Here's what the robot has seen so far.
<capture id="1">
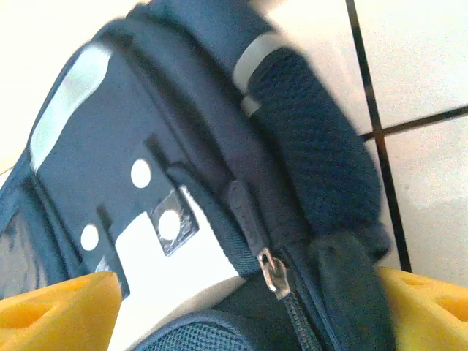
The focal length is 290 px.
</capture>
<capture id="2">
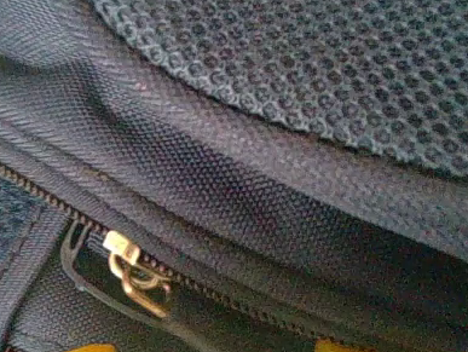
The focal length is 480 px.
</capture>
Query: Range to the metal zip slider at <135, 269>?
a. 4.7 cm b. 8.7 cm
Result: b
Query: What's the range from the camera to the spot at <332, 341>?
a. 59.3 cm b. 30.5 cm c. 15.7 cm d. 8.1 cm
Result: d
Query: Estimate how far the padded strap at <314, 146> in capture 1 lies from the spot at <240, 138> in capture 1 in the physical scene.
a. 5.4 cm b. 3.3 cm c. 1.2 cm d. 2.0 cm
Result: b
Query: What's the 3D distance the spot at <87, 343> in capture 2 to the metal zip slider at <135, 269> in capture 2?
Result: 1.9 cm
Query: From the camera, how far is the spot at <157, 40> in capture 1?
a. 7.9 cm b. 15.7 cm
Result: b
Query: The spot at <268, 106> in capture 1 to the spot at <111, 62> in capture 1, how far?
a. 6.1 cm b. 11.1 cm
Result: b
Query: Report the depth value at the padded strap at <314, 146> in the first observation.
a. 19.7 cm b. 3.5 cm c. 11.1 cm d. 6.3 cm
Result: c
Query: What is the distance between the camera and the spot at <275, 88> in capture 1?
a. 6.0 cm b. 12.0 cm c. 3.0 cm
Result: b
